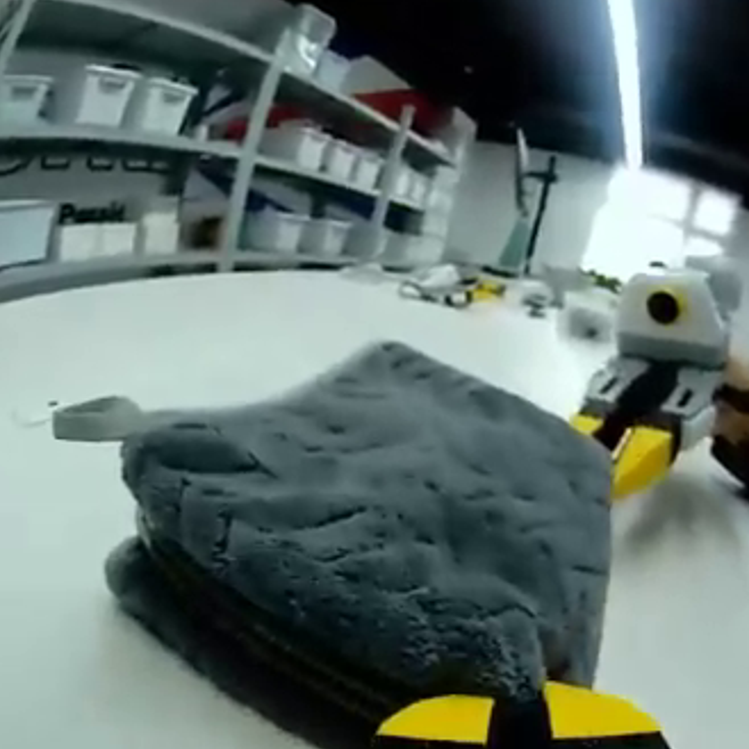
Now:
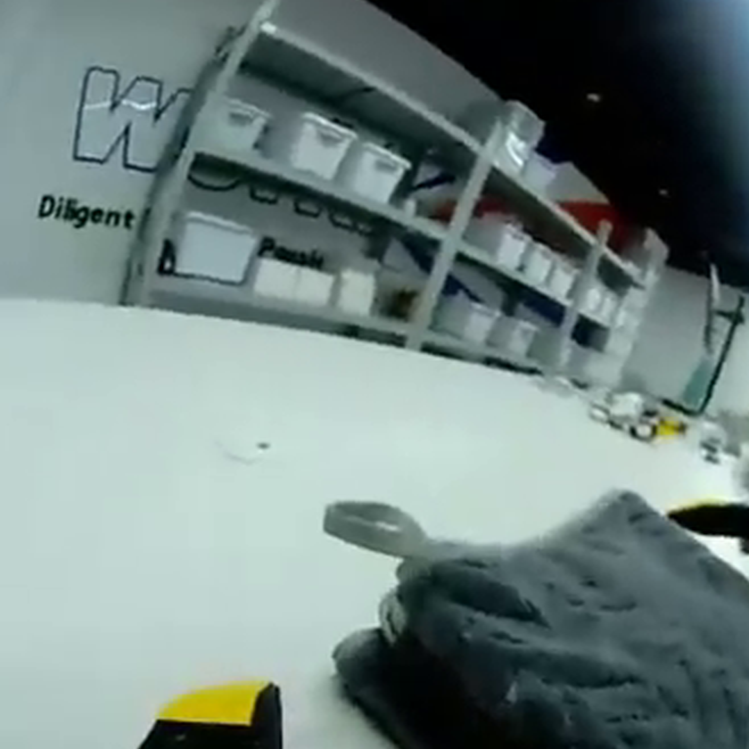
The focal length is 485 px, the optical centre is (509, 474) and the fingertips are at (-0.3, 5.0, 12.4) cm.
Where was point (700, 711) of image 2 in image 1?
[451, 536]
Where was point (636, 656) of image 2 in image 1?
[375, 489]
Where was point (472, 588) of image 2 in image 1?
[187, 450]
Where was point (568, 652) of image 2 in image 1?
[289, 496]
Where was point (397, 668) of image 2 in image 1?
[148, 566]
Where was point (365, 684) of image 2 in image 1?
[129, 590]
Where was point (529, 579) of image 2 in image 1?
[257, 433]
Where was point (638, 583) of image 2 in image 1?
[393, 423]
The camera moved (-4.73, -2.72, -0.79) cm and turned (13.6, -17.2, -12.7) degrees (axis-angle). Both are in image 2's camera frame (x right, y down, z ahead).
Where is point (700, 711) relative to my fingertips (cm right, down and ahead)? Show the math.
Match in image 1: (451, 536)
Lens distortion: too large to triangulate
Estimated depth ≈ 13.6 cm
Right of the camera ≈ 6.2 cm
Down from the camera ≈ 7.7 cm
Offset = (right, down, depth) - fingertips = (6.2, 7.7, 13.6) - (-0.3, 5.0, 12.4) = (6.5, 2.7, 1.2) cm
If I closed now, would that point be between the fingertips? no
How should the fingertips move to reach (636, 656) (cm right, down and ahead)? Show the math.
Match in image 1: (375, 489)
Lens distortion: too large to triangulate
Estimated depth ≈ 15.0 cm
Right of the camera ≈ 4.2 cm
Down from the camera ≈ 6.1 cm
Offset = (right, down, depth) - fingertips = (4.2, 6.1, 15.0) - (-0.3, 5.0, 12.4) = (4.5, 1.1, 2.6) cm
If I closed now, would that point be between the fingertips? no
